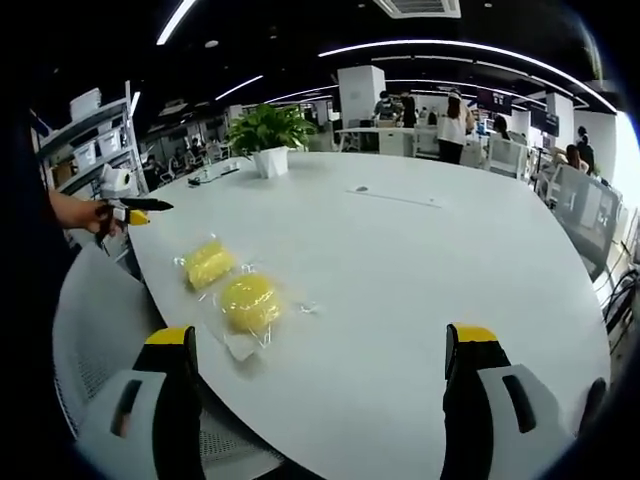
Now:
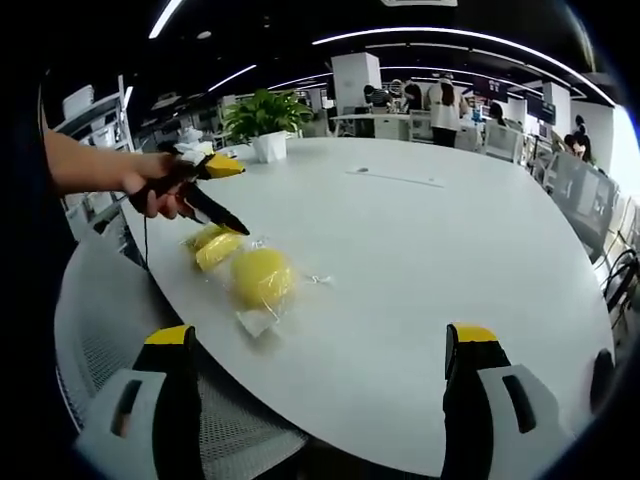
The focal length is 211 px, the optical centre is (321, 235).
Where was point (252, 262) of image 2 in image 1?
[241, 287]
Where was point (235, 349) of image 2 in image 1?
[221, 371]
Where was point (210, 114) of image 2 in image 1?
[217, 123]
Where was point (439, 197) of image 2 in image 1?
[438, 219]
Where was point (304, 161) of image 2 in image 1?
[306, 177]
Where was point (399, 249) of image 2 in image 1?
[392, 277]
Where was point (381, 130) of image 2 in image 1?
[386, 144]
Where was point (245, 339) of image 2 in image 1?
[231, 362]
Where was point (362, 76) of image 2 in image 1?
[368, 89]
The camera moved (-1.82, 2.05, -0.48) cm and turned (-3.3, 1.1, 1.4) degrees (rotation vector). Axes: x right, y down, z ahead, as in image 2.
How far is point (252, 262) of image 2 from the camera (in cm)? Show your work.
In image 1: (241, 287)
Lens distortion: too large to triangulate
Estimated depth ≈ 26.0 cm
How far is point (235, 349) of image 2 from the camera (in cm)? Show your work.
In image 1: (221, 371)
Lens distortion: too large to triangulate
Estimated depth ≈ 19.9 cm
